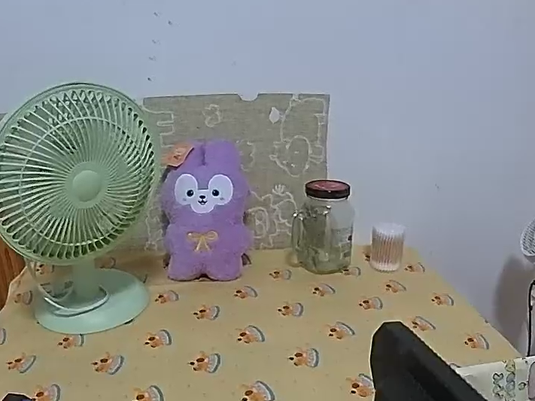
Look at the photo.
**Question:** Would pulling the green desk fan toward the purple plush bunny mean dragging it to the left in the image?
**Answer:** No.

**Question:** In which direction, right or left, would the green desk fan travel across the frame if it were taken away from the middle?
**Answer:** Left.

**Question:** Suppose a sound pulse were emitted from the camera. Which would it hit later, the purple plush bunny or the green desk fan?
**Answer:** The purple plush bunny.

